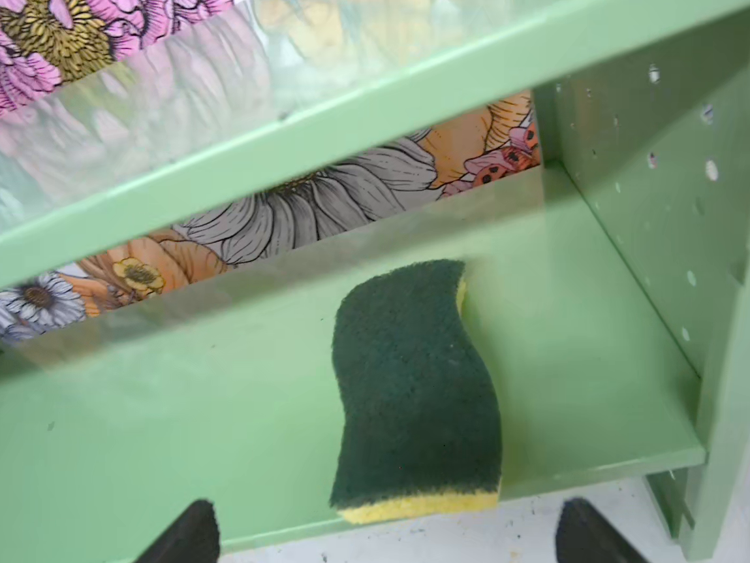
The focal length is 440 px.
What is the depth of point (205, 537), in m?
0.086
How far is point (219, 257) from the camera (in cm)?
58.3
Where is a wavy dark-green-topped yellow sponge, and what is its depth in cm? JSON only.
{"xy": [419, 455], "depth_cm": 16.5}
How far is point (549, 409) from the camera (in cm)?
18.5
